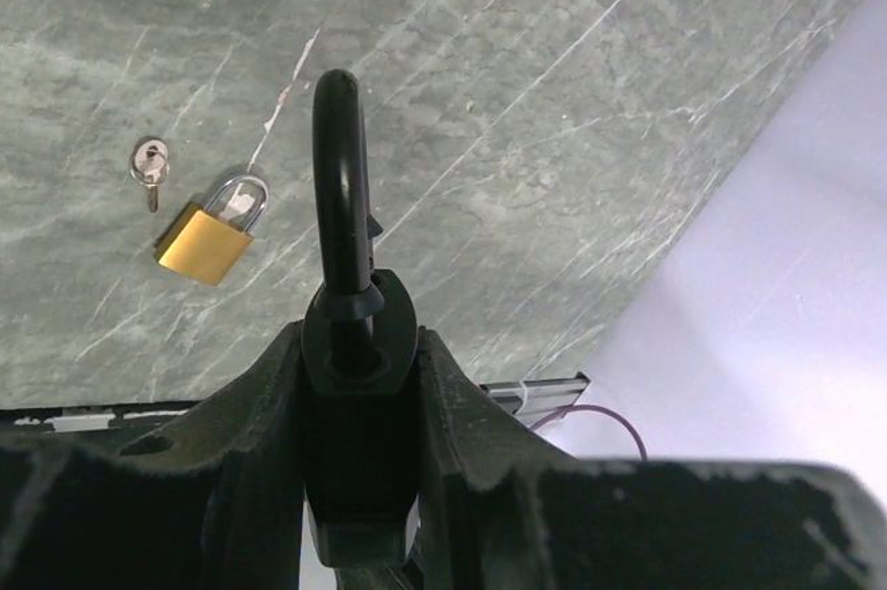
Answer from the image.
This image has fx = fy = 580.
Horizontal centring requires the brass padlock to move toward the right.
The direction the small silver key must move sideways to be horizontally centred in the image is right.
